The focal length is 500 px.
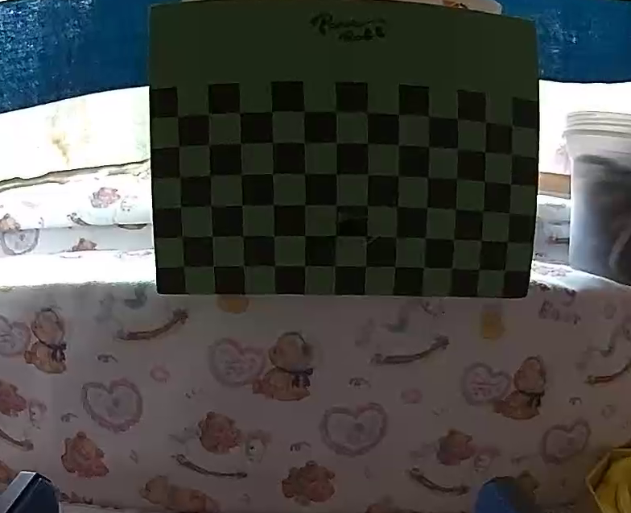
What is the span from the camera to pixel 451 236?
0.213 m

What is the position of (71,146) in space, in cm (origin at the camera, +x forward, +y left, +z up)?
(22.8, 12.2, 6.0)

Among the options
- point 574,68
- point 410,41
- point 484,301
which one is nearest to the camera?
point 410,41

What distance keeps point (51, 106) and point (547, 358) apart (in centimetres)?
29.4

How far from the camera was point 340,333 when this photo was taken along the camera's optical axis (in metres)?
0.241

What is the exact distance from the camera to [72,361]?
0.778ft

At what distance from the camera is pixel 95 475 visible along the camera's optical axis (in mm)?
247

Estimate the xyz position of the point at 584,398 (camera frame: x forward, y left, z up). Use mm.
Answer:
(252, -161, -76)

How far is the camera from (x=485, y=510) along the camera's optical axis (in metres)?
0.094

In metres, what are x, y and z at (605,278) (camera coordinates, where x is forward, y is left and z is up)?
(0.260, -0.174, -0.006)

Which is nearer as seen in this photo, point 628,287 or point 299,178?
point 299,178

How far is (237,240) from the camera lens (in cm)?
20.9

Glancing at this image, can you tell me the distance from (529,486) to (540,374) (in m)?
0.074

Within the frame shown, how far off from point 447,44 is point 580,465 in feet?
0.817

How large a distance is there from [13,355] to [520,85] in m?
0.294

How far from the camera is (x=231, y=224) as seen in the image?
8.18 inches

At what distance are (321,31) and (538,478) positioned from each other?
0.885ft

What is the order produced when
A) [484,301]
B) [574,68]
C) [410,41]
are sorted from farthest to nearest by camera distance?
[574,68] → [484,301] → [410,41]

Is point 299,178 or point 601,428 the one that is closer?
point 299,178

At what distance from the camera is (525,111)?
20.3 centimetres

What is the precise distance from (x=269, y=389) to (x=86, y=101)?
17.6 cm

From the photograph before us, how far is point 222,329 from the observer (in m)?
0.237

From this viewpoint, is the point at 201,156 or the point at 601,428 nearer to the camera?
the point at 201,156
